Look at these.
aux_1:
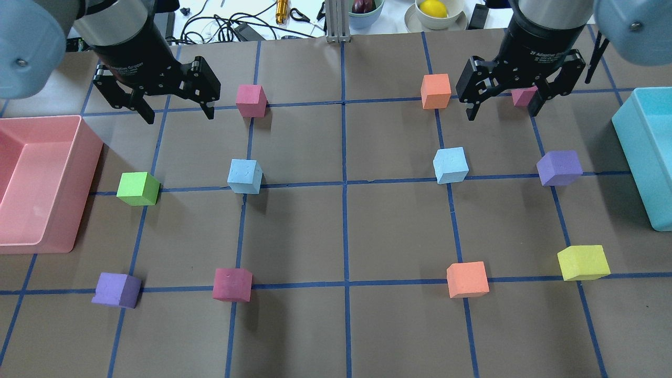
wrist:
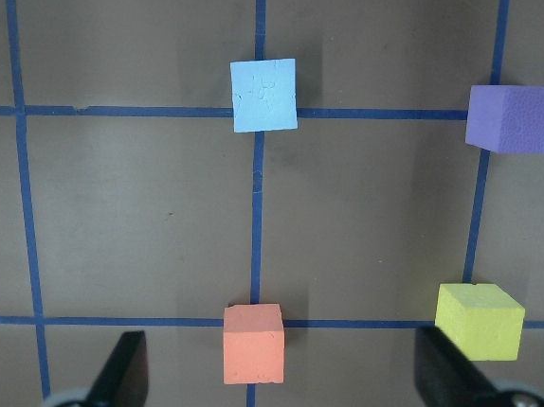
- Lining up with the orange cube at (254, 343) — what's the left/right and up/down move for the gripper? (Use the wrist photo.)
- left by 0.4 cm, then down by 13.5 cm
